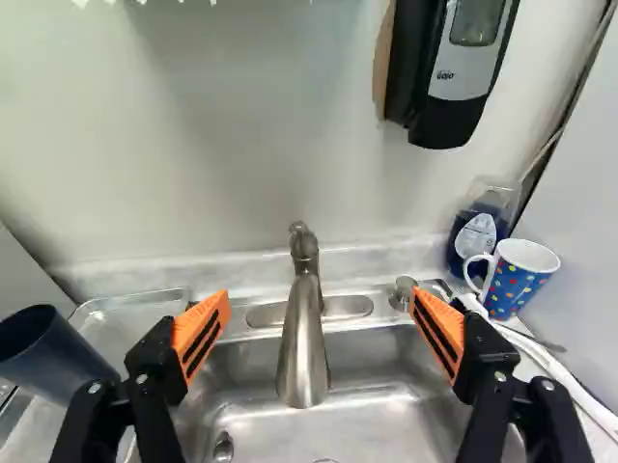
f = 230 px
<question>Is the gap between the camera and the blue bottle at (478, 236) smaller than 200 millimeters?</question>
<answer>No.</answer>
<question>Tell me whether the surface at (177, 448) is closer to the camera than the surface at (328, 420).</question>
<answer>Yes.</answer>
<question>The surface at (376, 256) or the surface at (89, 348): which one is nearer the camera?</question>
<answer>The surface at (89, 348).</answer>
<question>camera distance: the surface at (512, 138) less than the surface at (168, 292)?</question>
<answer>Yes.</answer>
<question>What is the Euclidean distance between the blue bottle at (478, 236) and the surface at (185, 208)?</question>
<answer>559 millimeters.</answer>
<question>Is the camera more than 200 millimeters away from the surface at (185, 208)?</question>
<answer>Yes.</answer>
